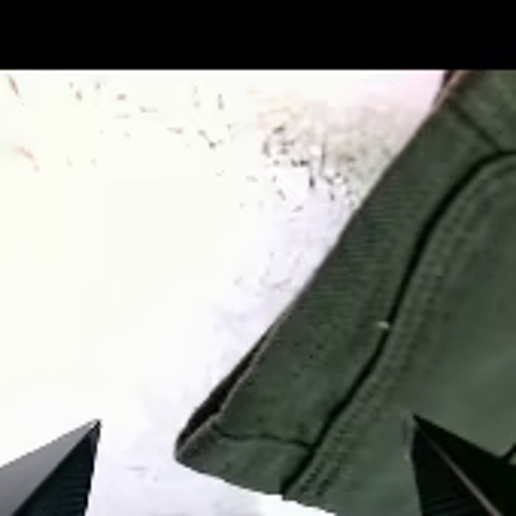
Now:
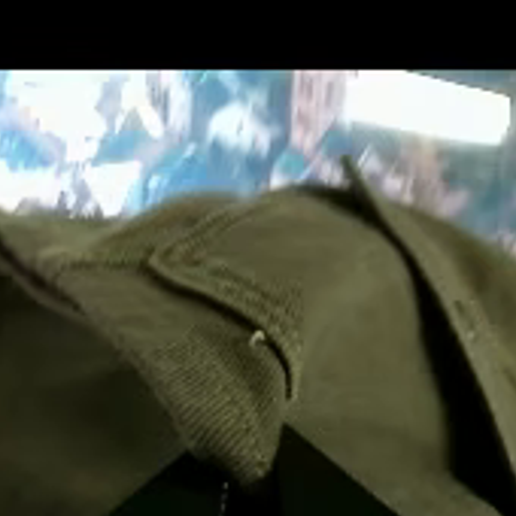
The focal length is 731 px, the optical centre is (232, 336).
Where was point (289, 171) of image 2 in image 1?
out of view
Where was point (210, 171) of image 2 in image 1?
out of view
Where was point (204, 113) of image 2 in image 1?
out of view
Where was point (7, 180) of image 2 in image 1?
out of view
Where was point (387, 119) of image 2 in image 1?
out of view
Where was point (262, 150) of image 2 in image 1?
out of view
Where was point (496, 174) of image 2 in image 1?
out of view
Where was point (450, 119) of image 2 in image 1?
out of view
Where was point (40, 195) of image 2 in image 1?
out of view
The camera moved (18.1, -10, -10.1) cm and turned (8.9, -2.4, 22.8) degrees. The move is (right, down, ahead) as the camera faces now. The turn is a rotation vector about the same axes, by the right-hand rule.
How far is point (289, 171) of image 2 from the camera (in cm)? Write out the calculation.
In image 1: out of view, so can't triangulate
Depth by eye ≈ 41.2 cm
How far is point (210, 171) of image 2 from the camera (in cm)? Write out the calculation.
In image 1: out of view, so can't triangulate
Depth by eye ≈ 38.3 cm
